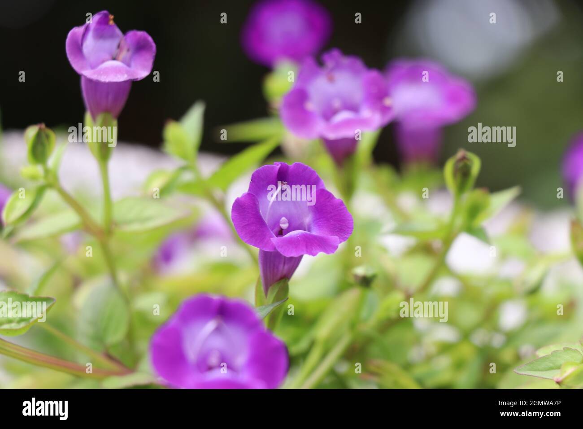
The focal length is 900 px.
Determine the distance from the green flower bud at [462, 172] to the veined leaf at [241, 163]. Answer in a sentence.
The actual distance between the green flower bud at [462, 172] and the veined leaf at [241, 163] is close to 0.054 m.
What does the green stem at [91, 229] measure across? Answer in a sentence.
To fit around the green stem at [91, 229], the fingers should spread 0.003 m.
